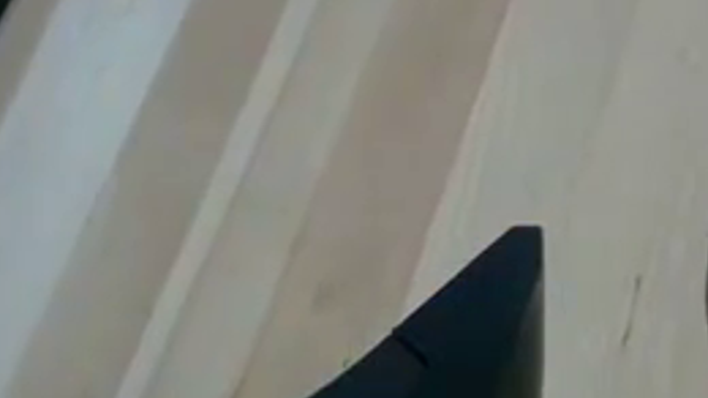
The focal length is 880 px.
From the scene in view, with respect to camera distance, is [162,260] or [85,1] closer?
[162,260]

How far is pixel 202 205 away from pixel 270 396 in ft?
0.26

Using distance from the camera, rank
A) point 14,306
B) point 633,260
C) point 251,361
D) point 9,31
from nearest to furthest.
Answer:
point 633,260, point 251,361, point 14,306, point 9,31

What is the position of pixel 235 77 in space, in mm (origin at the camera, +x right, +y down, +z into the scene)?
(-44, -48, 357)

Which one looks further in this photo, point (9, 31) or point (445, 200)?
point (9, 31)

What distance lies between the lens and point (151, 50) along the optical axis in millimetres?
381

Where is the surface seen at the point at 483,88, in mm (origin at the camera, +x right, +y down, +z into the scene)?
(45, -38, 306)

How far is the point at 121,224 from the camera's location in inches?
14.01

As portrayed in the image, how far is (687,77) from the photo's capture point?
0.894 ft

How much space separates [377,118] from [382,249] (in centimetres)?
4.9

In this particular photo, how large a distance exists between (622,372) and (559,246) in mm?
44

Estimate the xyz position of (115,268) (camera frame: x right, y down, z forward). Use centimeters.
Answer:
(-8.4, 2.4, 34.9)

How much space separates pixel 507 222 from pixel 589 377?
0.06m

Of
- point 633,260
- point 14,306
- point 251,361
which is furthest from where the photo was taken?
point 14,306

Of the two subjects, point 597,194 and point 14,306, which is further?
point 14,306

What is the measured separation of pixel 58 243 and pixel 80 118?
0.174ft

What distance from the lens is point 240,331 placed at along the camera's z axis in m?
0.32

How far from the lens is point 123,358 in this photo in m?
0.33

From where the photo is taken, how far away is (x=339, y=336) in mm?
298

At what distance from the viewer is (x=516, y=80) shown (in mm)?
301

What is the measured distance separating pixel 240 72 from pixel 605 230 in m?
0.16

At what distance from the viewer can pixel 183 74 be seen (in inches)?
14.55

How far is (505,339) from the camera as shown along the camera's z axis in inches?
3.03
